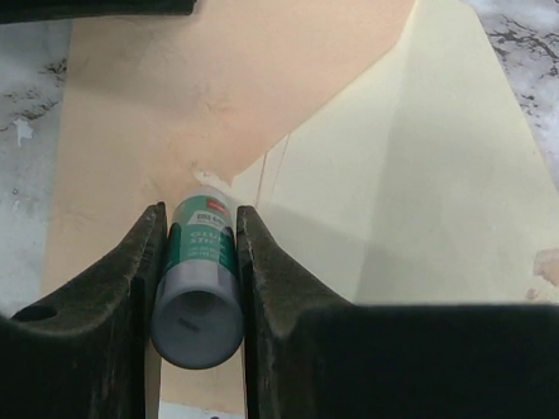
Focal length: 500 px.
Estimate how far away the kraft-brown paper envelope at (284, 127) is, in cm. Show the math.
Actual span ≈ 16.0 cm
Edges: (61, 119), (530, 136)
Span in the image = sqrt((530 - 61)^2 + (136 - 119)^2) = 469 px
Distance from the camera = focal length * actual span / span in the image = 500 * 16.0 / 469 = 17.1 cm
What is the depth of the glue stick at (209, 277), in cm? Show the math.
Actual span ≈ 1.6 cm
Edges: (162, 277), (237, 277)
Span in the image = 237 - 162 = 75 px
Distance from the camera = focal length * actual span / span in the image = 500 * 1.6 / 75 = 10.7 cm
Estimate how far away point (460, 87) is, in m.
0.163
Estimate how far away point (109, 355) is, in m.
0.071
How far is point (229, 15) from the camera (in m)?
0.165
